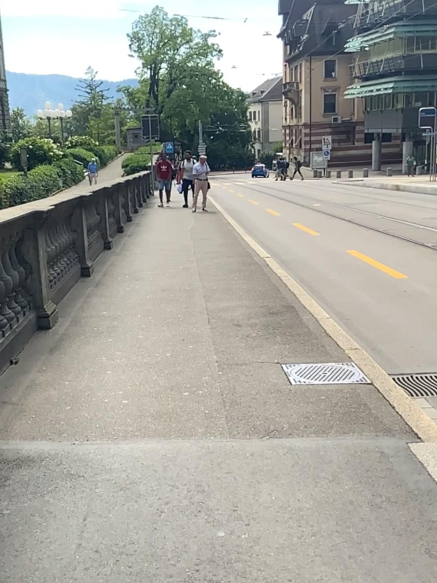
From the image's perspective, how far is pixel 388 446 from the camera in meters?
4.01

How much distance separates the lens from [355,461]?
3829 millimetres

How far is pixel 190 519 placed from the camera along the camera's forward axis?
321cm

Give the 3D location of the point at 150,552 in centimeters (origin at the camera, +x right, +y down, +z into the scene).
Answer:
(-26, 99, 292)

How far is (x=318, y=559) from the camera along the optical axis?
9.50 ft

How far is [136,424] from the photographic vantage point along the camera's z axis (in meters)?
4.32

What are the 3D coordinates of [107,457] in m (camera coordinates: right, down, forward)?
(-0.56, 0.83, 3.85)

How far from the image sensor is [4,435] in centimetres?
414

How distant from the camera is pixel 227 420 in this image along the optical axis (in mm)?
4431

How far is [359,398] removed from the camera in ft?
15.9

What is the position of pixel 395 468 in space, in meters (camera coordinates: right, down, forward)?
(0.84, 0.84, 3.75)

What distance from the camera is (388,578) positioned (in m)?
2.78
